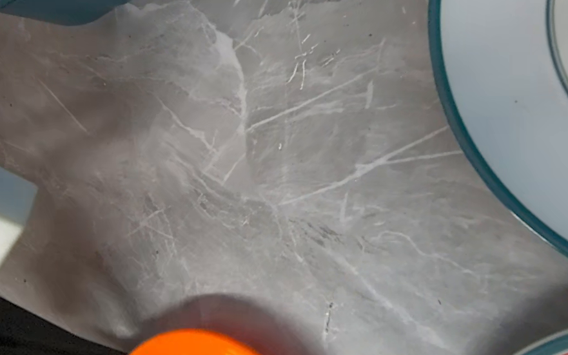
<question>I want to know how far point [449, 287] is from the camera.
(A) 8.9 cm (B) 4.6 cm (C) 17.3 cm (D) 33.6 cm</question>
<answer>(C)</answer>
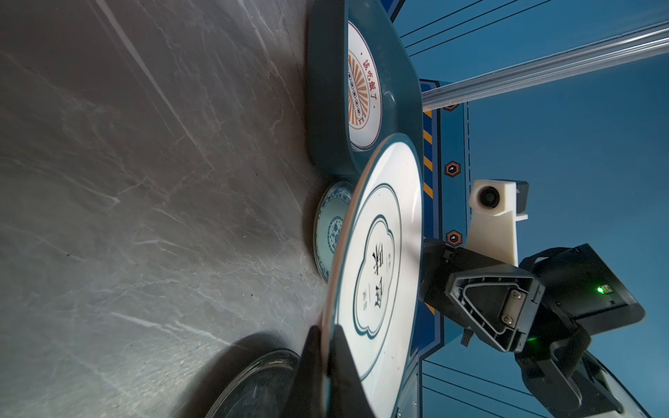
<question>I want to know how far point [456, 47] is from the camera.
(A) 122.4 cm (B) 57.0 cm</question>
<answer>(B)</answer>
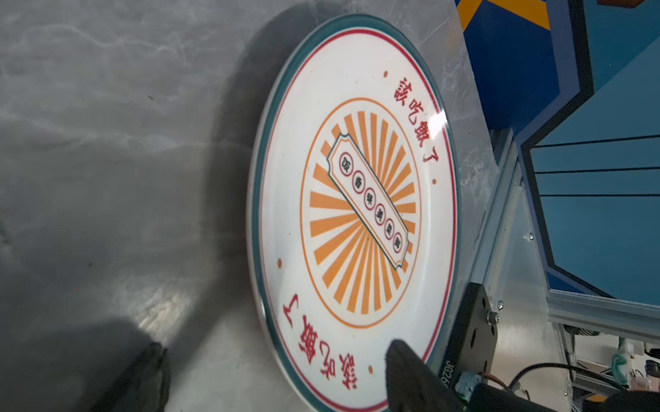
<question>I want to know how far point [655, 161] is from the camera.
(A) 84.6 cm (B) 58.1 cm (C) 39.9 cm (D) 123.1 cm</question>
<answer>(C)</answer>
